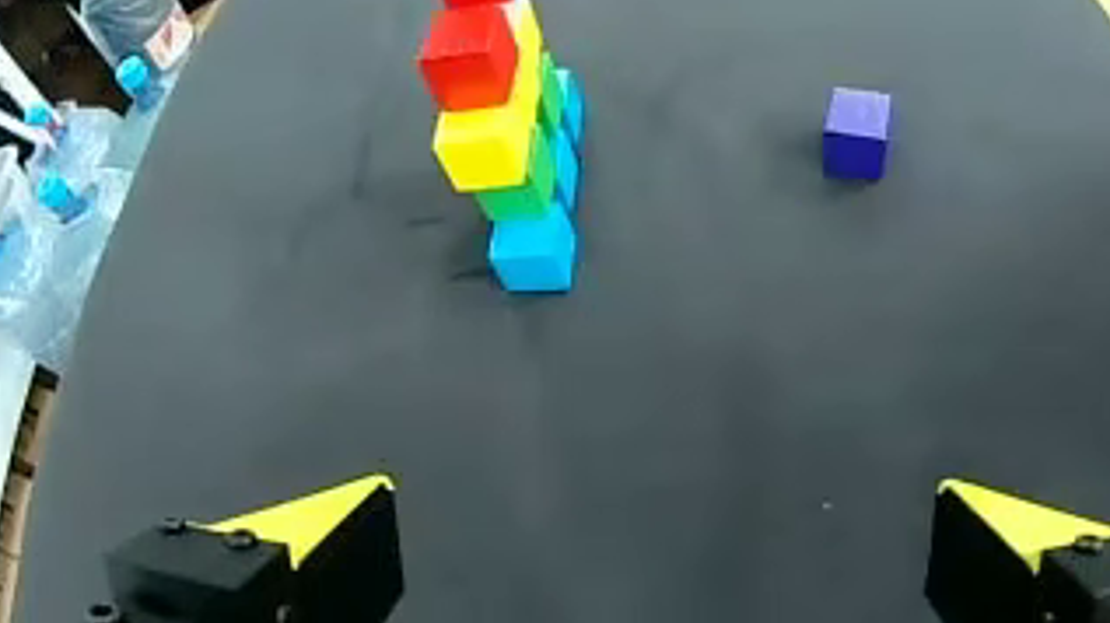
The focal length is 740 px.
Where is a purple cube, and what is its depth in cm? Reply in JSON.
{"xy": [856, 138], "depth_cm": 33.1}
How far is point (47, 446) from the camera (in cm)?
32.1
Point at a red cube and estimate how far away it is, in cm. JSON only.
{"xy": [467, 57], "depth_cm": 26.6}
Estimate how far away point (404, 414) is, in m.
0.313
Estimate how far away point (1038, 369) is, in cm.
28.1
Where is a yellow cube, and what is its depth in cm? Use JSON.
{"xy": [481, 145], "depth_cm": 28.2}
